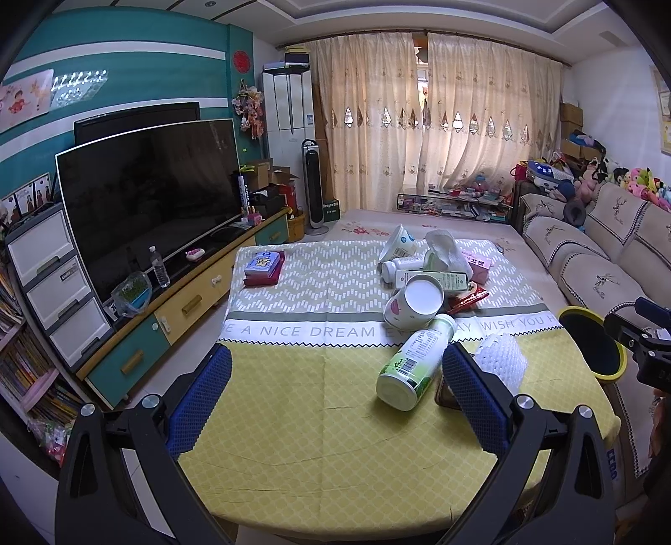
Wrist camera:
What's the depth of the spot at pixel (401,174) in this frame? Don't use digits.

two hundred sixty-nine centimetres

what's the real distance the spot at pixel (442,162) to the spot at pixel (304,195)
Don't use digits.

one hundred fifty-nine centimetres

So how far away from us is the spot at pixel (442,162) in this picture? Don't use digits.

two hundred fifty-three centimetres

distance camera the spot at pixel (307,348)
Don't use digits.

thirty-five centimetres

